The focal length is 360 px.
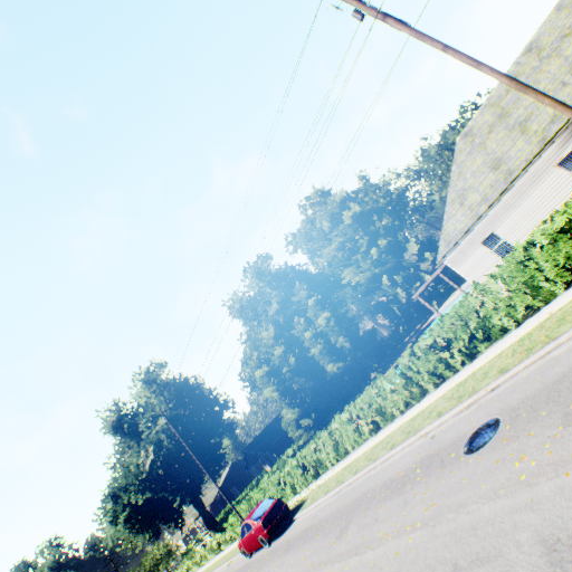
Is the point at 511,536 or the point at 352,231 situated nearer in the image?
the point at 511,536

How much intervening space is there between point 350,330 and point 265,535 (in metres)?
34.9

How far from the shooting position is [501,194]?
1907 centimetres

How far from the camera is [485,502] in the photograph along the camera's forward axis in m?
6.49

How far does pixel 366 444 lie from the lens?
58.9 feet

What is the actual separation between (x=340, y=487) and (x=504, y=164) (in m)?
17.9

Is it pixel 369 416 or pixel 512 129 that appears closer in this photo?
pixel 369 416

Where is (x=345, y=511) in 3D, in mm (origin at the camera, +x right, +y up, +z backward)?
(1998, -7618, -12788)

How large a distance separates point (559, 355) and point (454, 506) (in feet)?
13.6

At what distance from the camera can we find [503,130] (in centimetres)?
2005

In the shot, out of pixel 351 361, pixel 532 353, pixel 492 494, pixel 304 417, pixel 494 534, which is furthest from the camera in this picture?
pixel 351 361

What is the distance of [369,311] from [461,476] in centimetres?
4569

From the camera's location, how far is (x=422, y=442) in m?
11.6

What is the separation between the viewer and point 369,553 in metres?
8.69

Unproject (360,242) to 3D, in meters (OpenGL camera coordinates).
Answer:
(10.67, 6.39, -52.23)

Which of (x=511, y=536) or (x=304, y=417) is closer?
(x=511, y=536)

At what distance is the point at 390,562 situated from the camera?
298 inches

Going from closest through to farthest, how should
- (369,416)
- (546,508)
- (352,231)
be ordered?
(546,508) < (369,416) < (352,231)

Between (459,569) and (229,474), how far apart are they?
69.5 metres

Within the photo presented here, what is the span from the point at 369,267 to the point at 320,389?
60.9 feet

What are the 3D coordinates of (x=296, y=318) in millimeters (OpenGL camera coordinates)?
(1343, -4324, -49031)

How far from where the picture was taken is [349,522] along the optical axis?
11.6m

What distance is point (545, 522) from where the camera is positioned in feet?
16.6
